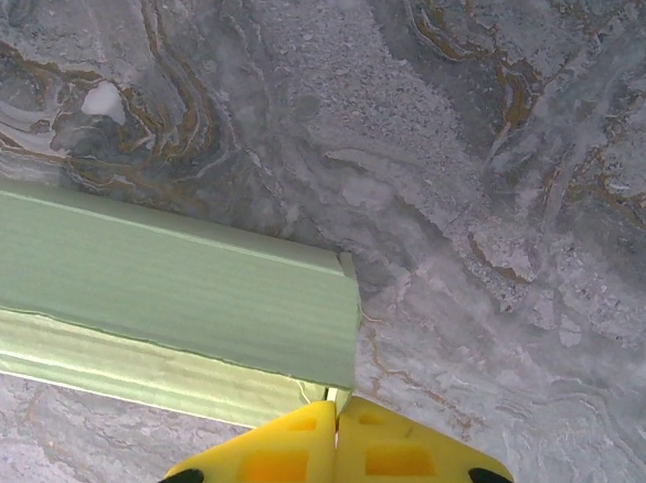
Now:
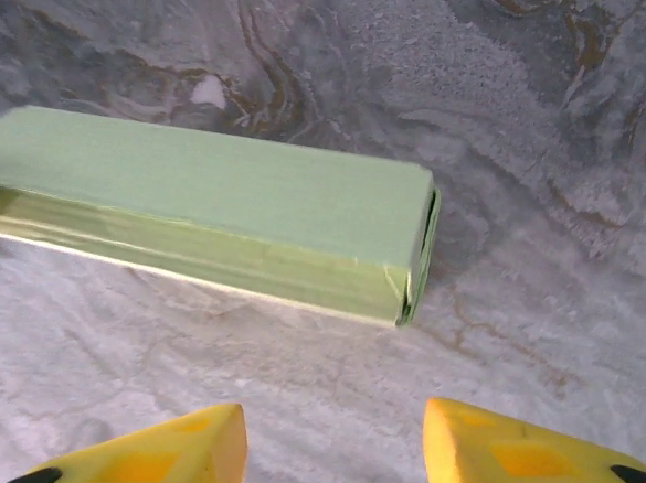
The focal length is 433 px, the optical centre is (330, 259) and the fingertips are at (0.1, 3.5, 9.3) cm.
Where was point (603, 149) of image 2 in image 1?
[520, 207]
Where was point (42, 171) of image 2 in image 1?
out of view
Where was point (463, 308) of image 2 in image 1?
[380, 356]
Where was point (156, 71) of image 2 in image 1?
[33, 67]
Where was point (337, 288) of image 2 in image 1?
[249, 404]
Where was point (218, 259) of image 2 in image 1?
[113, 368]
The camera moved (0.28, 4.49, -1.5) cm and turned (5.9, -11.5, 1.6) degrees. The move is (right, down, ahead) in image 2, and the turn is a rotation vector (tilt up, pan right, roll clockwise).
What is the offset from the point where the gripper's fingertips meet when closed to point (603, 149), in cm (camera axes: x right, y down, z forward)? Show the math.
In image 1: (520, 207)
Lens distortion: small
Corrected for the turn = (520, 207) rotated by (-5.9, 11.5, -1.6) degrees = (632, 241)
Disparity in y = 241 - 149 = 92 px
Pixels from centre = 241 - 259 = -18 px
Depth = (focal length · move down - pixels from centre · move ahead) / disparity = (433 · 4.49 - (-18) · (-1.5)) / 92 = (1944.17 - 27) / 92 = 1917.17 / 92 = 20.8 cm
Right of the camera ≈ 13.3 cm
Down from the camera ≈ -5.4 cm
From the fingertips = (right, down, depth) - fingertips = (13.3, -5.4, 20.8) - (0.1, 3.5, 9.3) = (13.2, -8.9, 11.5) cm
Would closing now pinch that exact spot? no
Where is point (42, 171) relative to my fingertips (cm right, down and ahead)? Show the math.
In image 1: out of view, so can't triangulate
Estimated depth ≈ 13.7 cm
Right of the camera = (x - centre x) · depth / focal length = (42 - 330) · 13.7 / 433 = -9.1 cm
Down from the camera = (y - centre y) · depth / focal length = (171 - 259) · 13.7 / 433 = -2.8 cm
From the fingertips = (right, down, depth) - fingertips = (-9.1, -2.8, 13.7) - (0.1, 3.5, 9.3) = (-9.2, -6.3, 4.4) cm
Would closing now pinch that exact spot? no
